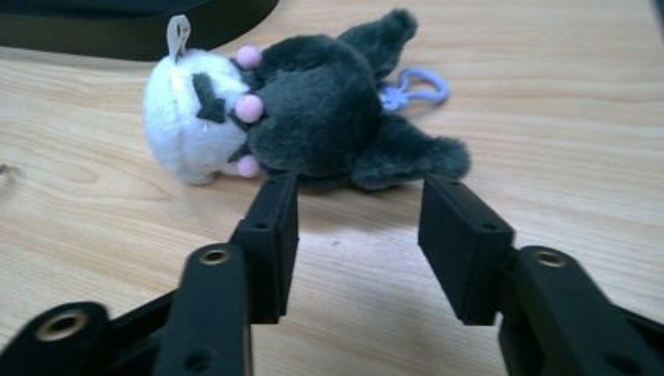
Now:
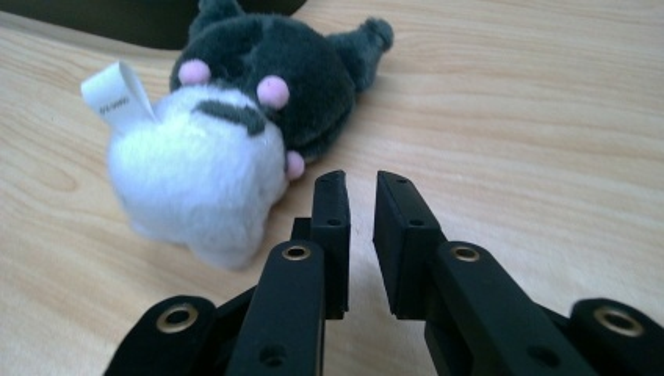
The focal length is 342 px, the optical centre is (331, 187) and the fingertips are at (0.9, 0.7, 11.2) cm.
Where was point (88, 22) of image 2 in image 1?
[86, 47]
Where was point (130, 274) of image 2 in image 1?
[152, 236]
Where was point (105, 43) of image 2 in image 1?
[104, 62]
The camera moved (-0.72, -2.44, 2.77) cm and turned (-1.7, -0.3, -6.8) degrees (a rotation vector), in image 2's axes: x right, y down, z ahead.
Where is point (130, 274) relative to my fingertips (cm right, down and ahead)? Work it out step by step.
Same point in image 1: (152, 236)
Lens distortion: small
With the camera's turn undone = (152, 236) rotated by (1.7, 0.3, 6.8) degrees = (151, 204)
Shift in y = 204 − 274 = -70 px
Pixels from centre = 204 − 187 = 17 px
Depth = (focal length × move down − pixels from centre × move ahead) ÷ shift = (342 × (-2.44) − 17 × 2.77) ÷ (-70) = (-834.48 − 47.09) ÷ (-70) = -881.57 ÷ (-70) = 12.6 cm
Right of the camera = (x − centre x) × depth ÷ focal length = (130 − 331) × 12.6 ÷ 342 = -7.4 cm
Down from the camera = (y − centre y) × depth ÷ focal length = (274 − 187) × 12.6 ÷ 342 = 3.2 cm
Offset = (right, down, depth) − fingertips = (-7.4, 3.2, 12.6) − (0.9, 0.7, 11.2) = (-8.3, 2.5, 1.4) cm
Would closing now pinch that exact spot? no
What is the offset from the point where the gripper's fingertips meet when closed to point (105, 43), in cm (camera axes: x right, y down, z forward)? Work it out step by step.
Same point in image 1: (104, 62)
Lens distortion: small
With the camera's turn undone = (104, 62) rotated by (1.7, 0.3, 6.8) degrees = (121, 25)
Shift in y = 25 − 43 = -18 px
Pixels from centre = 25 − 187 = -162 px
Depth = (focal length × move down − pixels from centre × move ahead) ÷ shift = (342 × (-2.44) − (-162) × 2.77) ÷ (-18) = (-834.48 − (-448.74)) ÷ (-18) = -385.74 ÷ (-18) = 21.4 cm
Right of the camera ≈ -14.3 cm
Down from the camera ≈ -9.2 cm
Offset = (right, down, depth) − fingertips = (-14.3, -9.2, 21.4) − (0.9, 0.7, 11.2) = (-15.2, -9.9, 10.2) cm
Would closing now pinch that exact spot? no
